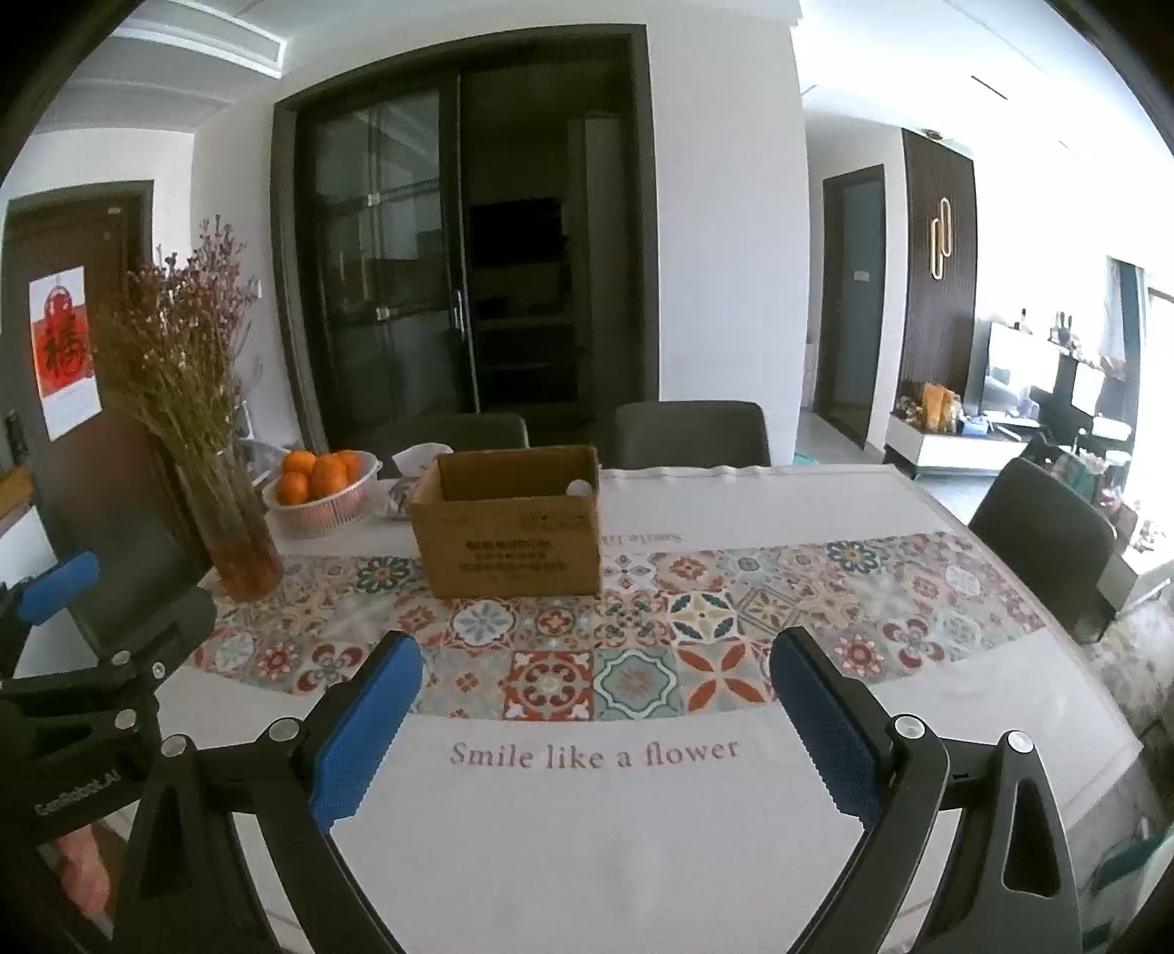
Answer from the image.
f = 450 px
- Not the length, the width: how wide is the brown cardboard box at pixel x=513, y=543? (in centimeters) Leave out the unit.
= 23.3
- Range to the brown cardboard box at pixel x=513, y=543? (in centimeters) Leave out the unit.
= 54.4
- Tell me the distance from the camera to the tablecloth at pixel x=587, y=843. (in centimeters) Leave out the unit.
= 30.0
